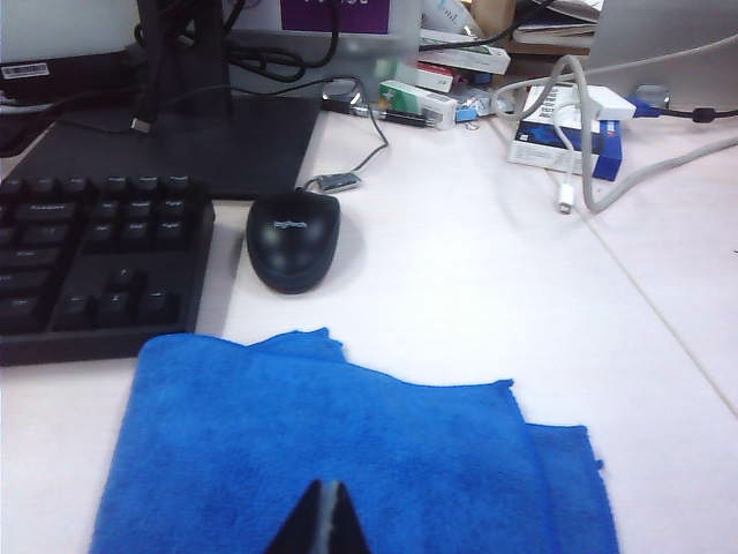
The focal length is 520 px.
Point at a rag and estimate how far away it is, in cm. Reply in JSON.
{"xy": [347, 428], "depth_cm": 21.9}
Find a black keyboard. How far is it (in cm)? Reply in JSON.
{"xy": [98, 260], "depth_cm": 29.9}
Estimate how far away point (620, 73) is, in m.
0.615
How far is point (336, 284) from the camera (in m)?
0.338
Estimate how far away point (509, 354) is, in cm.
29.4
